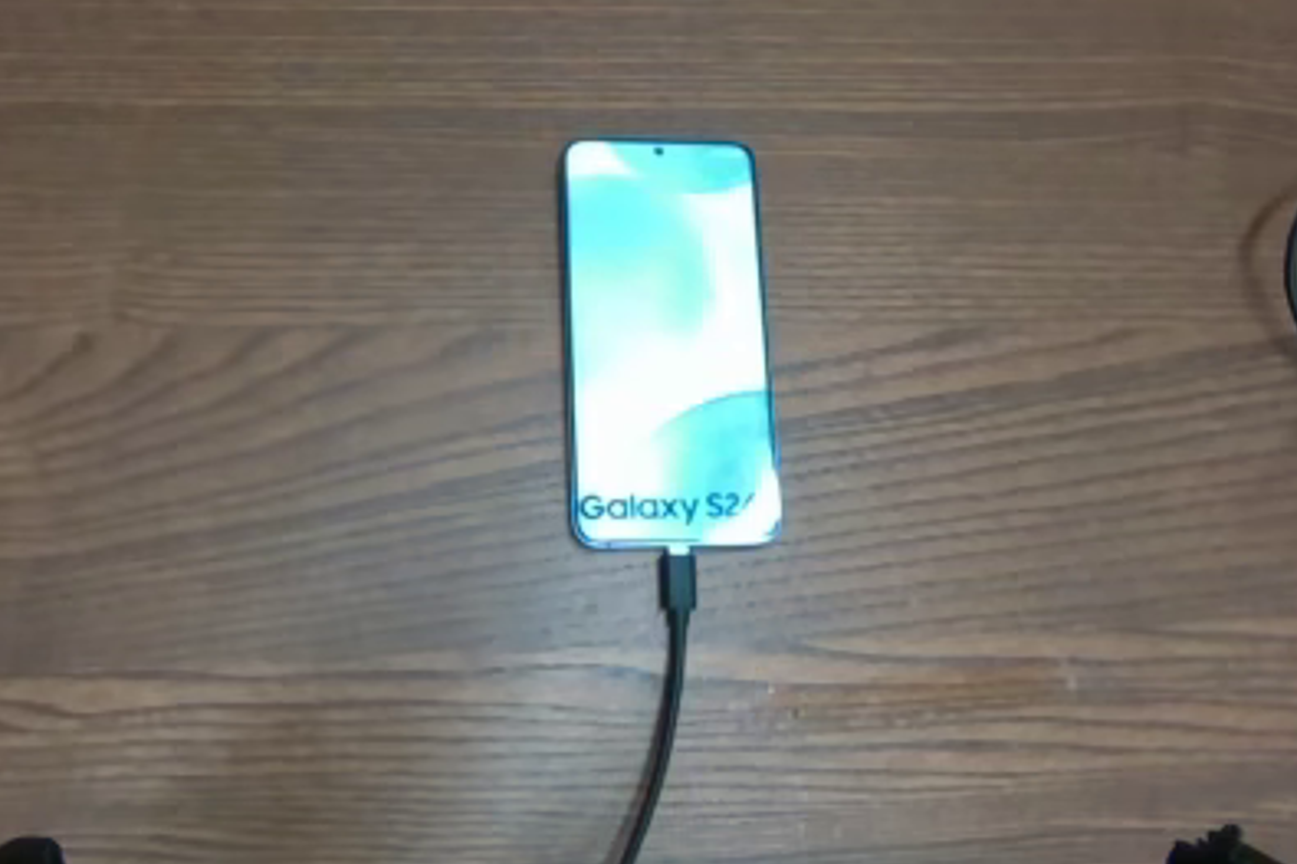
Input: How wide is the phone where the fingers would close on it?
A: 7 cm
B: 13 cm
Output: A
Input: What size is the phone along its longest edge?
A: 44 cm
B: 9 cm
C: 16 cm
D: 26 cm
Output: C
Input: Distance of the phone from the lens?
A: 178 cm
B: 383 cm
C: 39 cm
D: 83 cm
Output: C
